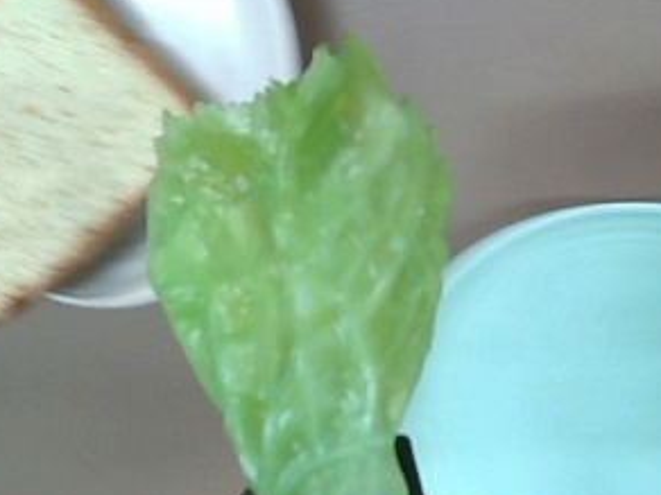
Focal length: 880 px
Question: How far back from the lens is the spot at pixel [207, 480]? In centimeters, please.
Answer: About 42.6 cm

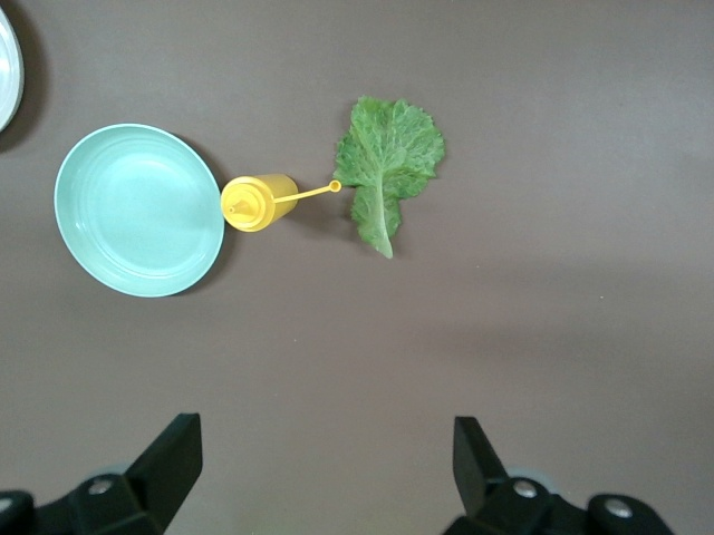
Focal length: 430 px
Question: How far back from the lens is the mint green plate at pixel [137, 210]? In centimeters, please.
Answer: About 51.0 cm

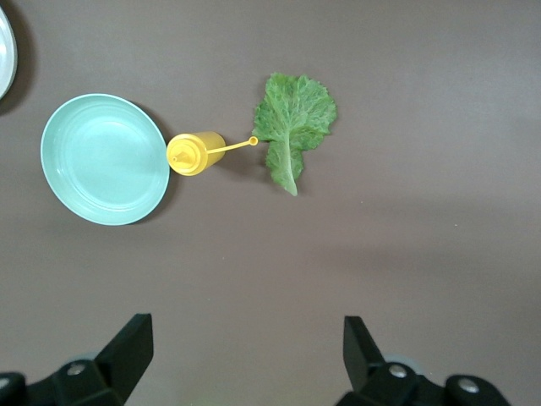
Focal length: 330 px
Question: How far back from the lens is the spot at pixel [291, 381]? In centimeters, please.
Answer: About 60.3 cm

